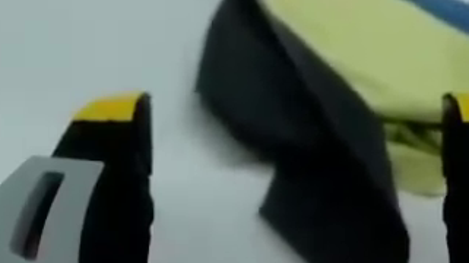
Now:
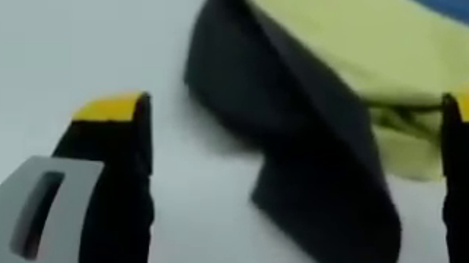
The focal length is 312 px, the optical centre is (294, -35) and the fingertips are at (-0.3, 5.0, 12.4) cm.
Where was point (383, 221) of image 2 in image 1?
[392, 237]
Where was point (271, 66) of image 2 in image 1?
[286, 77]
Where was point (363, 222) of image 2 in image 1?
[372, 239]
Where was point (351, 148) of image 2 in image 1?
[364, 164]
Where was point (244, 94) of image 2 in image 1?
[257, 102]
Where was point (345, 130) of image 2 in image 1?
[358, 145]
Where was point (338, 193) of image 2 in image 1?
[349, 209]
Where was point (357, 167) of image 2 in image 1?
[369, 183]
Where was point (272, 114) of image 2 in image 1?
[284, 124]
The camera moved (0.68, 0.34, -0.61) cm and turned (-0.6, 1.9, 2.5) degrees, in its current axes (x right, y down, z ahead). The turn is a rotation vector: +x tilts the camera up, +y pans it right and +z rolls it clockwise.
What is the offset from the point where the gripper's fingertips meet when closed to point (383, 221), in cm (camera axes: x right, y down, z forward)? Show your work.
In image 1: (392, 237)
Lens distortion: too large to triangulate
Depth ≈ 12.9 cm
Right of the camera ≈ 5.1 cm
Down from the camera ≈ 14.8 cm
Offset = (right, down, depth) - fingertips = (5.1, 14.8, 12.9) - (-0.3, 5.0, 12.4) = (5.4, 9.8, 0.5) cm
If I closed now, would that point be between the fingertips? no
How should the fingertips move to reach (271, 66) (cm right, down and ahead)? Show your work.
In image 1: (286, 77)
Lens distortion: small
With the camera's turn undone = (286, 77) rotated by (0.6, -1.9, -2.5) degrees = (280, 74)
Disparity in x = 280 - 271 = 9 px, too small to triangulate
Depth ≈ 21.1 cm
Right of the camera ≈ -1.7 cm
Down from the camera ≈ 7.1 cm
Offset = (right, down, depth) - fingertips = (-1.7, 7.1, 21.1) - (-0.3, 5.0, 12.4) = (-1.4, 2.1, 8.7) cm
If I closed now, would that point be between the fingertips? no
